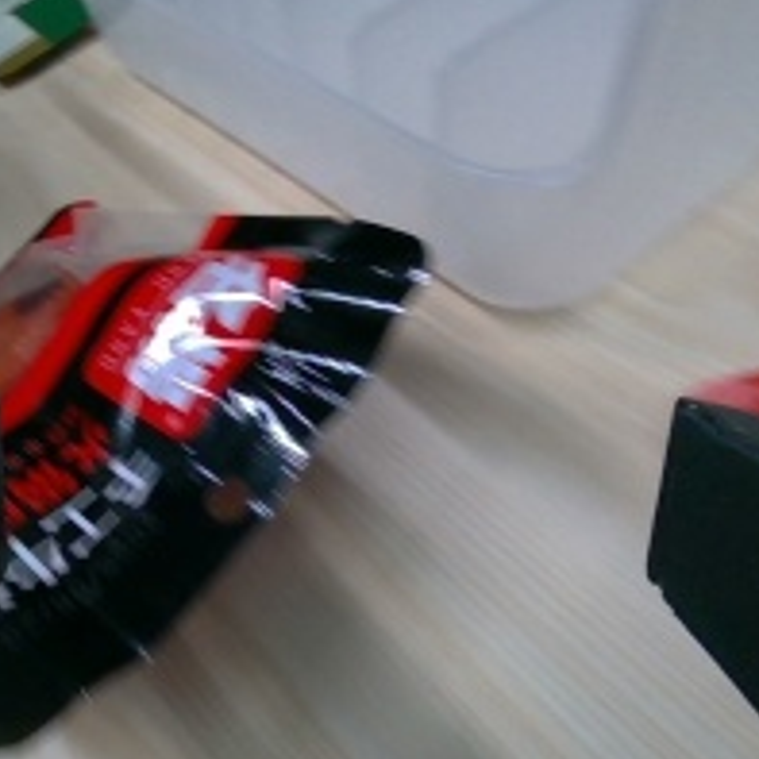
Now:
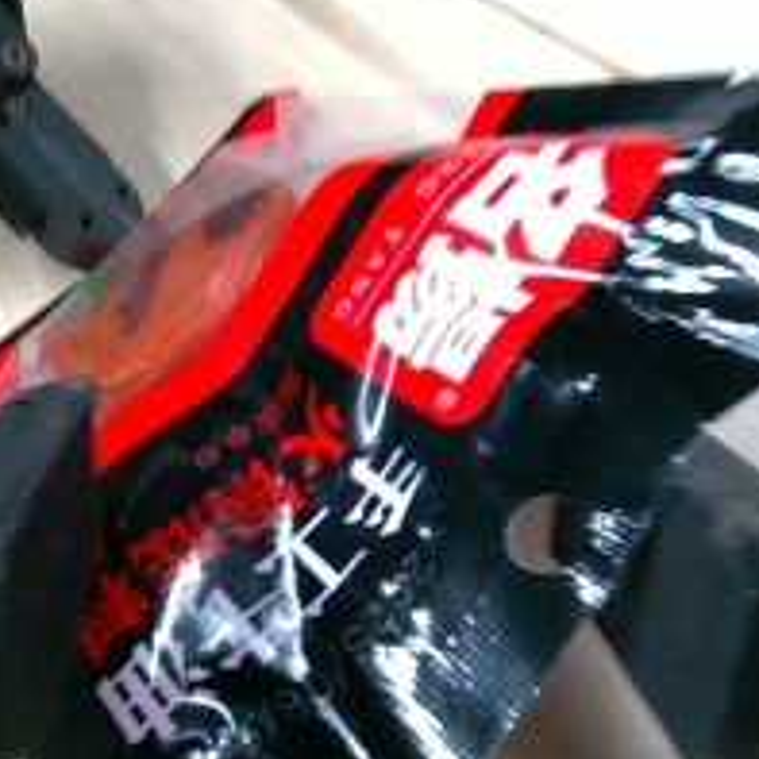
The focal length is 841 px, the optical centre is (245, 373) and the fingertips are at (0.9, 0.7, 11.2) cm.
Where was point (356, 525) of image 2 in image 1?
[114, 497]
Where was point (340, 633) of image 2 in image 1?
[98, 563]
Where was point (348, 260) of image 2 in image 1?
[109, 328]
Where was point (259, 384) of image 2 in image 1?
[50, 414]
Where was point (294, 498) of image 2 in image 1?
[72, 484]
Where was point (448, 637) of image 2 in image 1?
[169, 559]
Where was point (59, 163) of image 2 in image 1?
out of view
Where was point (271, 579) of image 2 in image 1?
[56, 536]
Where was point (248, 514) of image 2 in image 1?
[40, 495]
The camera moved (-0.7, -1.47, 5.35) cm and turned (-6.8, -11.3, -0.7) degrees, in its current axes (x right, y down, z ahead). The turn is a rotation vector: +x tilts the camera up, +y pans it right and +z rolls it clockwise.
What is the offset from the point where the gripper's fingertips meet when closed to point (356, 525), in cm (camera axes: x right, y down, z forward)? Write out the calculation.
Same point in image 1: (114, 497)
Lens distortion: small
Corrected for the turn = (114, 497) rotated by (6.8, 11.3, 0.7) degrees = (281, 395)
Parallax in y = 395 - 525 = -130 px
Pixels from centre = 395 - 373 = 22 px
Depth = (focal length * move down - pixels from centre * move ahead) / parallax = (841 * (-1.47) - 22 * 5.35) / (-130) = (-1236.27 - 117.7) / (-130) = -1353.97 / (-130) = 10.4 cm
Right of the camera = (x - centre x) * depth / focal length = (356 - 245) * 10.4 / 841 = 1.4 cm
Down from the camera = (y - centre y) * depth / focal length = (525 - 373) * 10.4 / 841 = 1.9 cm
From the fingertips = (right, down, depth) - fingertips = (1.4, 1.9, 10.4) - (0.9, 0.7, 11.2) = (0.5, 1.2, -0.8) cm
Is that point where the fingertips would close? yes
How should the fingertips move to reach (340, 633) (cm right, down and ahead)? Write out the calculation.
Same point in image 1: (98, 563)
Lens distortion: small
Corrected for the turn = (98, 563) rotated by (6.8, 11.3, 0.7) degrees = (265, 457)
Parallax in y = 457 - 633 = -176 px
Pixels from centre = 457 - 373 = 84 px
Depth = (focal length * move down - pixels from centre * move ahead) / parallax = (841 * (-1.47) - 84 * 5.35) / (-176) = (-1236.27 - 449.4) / (-176) = -1685.67 / (-176) = 9.6 cm
Right of the camera = (x - centre x) * depth / focal length = (340 - 245) * 9.6 / 841 = 1.1 cm
Down from the camera = (y - centre y) * depth / focal length = (633 - 373) * 9.6 / 841 = 3.0 cm
From the fingertips = (right, down, depth) - fingertips = (1.1, 3.0, 9.6) - (0.9, 0.7, 11.2) = (0.2, 2.3, -1.6) cm
Is that point where the fingertips would close? maybe
